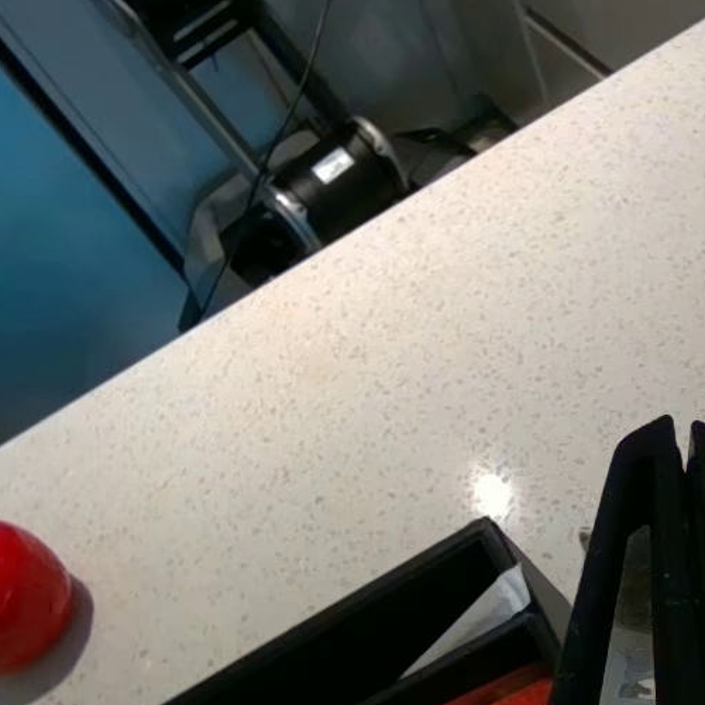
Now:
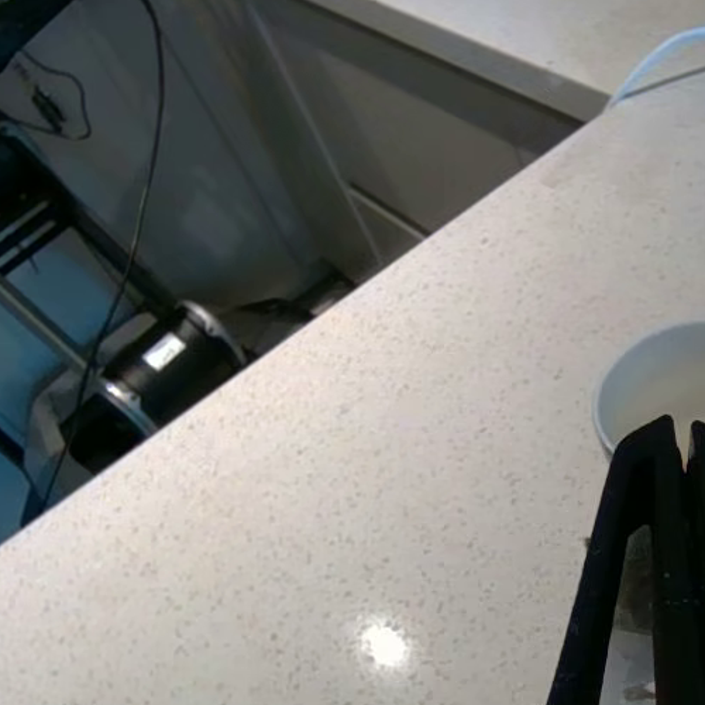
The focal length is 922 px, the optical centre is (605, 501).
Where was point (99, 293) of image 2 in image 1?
[270, 103]
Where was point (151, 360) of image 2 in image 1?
[320, 173]
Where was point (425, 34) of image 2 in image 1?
out of view
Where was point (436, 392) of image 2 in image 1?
[657, 208]
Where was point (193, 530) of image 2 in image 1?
[404, 320]
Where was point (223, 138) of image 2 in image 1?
out of view
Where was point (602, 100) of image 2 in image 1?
out of view
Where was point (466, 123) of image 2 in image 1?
out of view
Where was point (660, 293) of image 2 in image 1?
out of view
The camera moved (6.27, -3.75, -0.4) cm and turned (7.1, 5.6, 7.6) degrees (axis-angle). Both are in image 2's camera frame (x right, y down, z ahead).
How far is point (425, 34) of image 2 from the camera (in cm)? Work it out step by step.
Same point in image 1: out of view, so can't triangulate
Depth by eye ≈ 85.2 cm
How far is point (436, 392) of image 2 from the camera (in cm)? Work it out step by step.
Same point in image 1: (657, 208)
Lens distortion: small
Corrected for the turn = (657, 208) rotated by (-7.1, -5.6, -7.6) degrees = (536, 331)
Shift in x = 536 - 436 = 100 px
Pixels from centre = 536 - 605 = -69 px
Depth = (focal length × move right - pixels from centre × move ahead) / shift = (922 × 6.27 - (-69) × (-0.4)) / 100 = (5780.94 - 27.6) / 100 = 5753.34 / 100 = 57.5 cm
